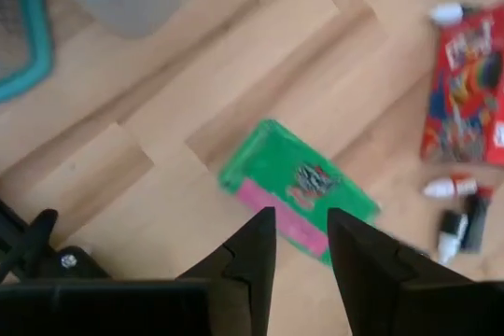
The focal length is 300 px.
> Which half of the photo would a careless crop have to discard to lose the metal grater, left or right?
left
> To approach the metal grater, should a gripper at the image's centre head left or right in the picture?
left
